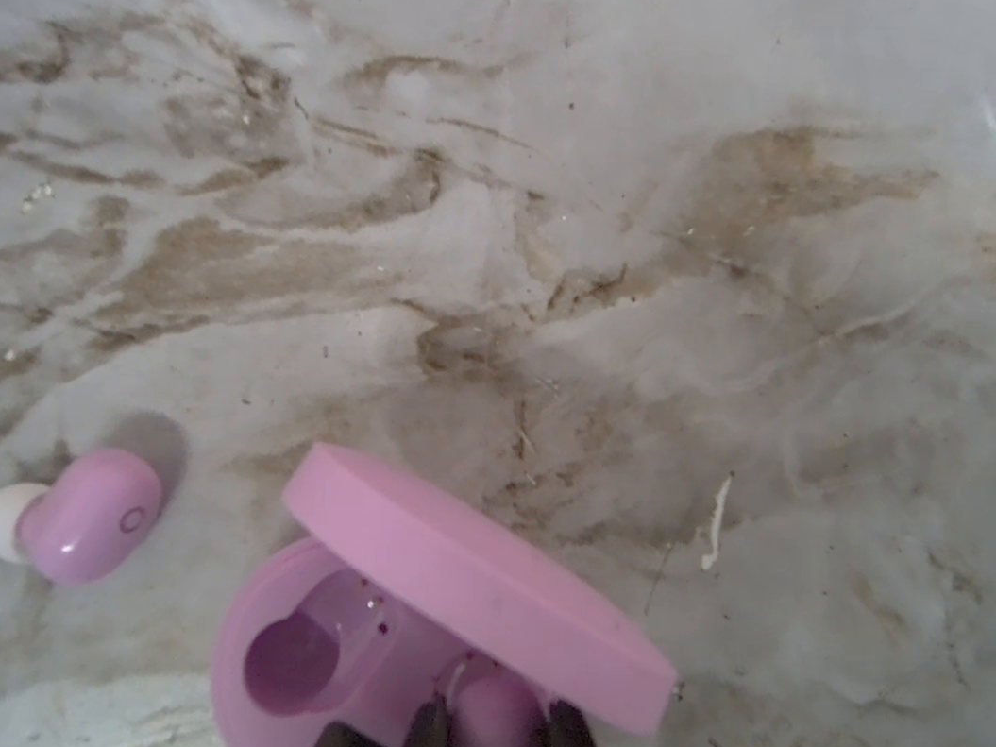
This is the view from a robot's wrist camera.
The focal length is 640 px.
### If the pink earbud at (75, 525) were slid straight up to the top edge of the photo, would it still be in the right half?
No

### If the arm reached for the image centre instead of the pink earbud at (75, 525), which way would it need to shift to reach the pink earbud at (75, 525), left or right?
Left

